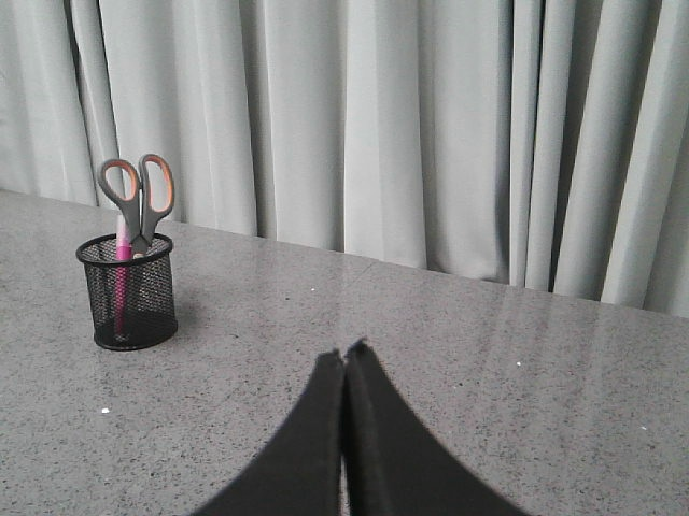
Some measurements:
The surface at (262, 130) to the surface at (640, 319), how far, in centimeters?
Approximately 58.8 cm

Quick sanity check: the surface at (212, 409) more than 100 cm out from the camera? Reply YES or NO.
NO

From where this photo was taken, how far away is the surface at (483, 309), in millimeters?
Approximately 629 mm

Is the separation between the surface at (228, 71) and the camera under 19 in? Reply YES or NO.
NO

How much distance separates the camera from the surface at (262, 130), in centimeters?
Approximately 83.5 cm

